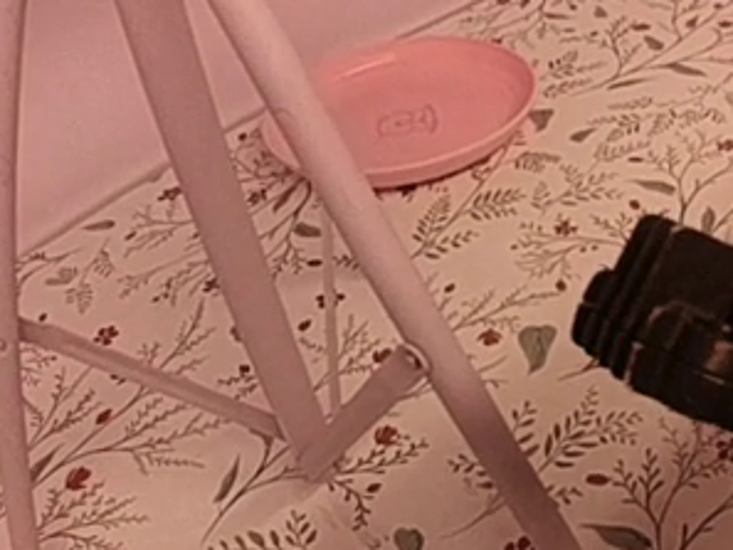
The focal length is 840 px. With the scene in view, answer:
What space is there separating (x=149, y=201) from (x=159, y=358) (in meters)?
0.175

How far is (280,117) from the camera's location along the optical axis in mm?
205

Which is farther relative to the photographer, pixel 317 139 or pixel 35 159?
pixel 35 159

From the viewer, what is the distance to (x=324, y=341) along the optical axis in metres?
0.455

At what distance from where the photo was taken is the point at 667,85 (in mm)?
593

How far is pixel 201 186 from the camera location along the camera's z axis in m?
0.262

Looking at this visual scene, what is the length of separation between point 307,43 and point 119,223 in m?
0.237

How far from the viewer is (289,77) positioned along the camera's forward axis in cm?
20.1

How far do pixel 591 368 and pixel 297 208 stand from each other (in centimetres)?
24.2

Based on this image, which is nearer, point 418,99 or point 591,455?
point 591,455

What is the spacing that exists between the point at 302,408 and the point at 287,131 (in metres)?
0.150

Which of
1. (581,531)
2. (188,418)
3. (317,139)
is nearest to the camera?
(317,139)

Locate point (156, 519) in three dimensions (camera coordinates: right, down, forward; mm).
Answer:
(-103, 114, 385)

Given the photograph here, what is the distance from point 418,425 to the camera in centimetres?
39.5

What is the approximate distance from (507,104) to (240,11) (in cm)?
41.9

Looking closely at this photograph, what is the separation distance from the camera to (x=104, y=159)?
2.099ft

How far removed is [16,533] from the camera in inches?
12.83

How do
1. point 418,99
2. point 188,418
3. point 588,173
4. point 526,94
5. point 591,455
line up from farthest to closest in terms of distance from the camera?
point 418,99, point 526,94, point 588,173, point 188,418, point 591,455

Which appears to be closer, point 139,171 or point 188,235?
point 188,235

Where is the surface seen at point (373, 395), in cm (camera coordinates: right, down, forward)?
(0.2, 3.6, 24.9)

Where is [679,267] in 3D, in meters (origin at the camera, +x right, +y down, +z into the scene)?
(0.043, -0.001, 0.109)

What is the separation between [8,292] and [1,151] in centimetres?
5.0

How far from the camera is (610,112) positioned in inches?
22.65
